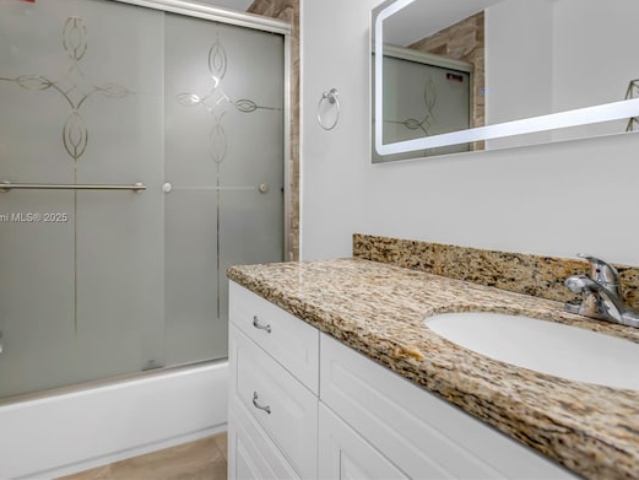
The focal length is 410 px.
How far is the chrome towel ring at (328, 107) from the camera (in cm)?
177.1
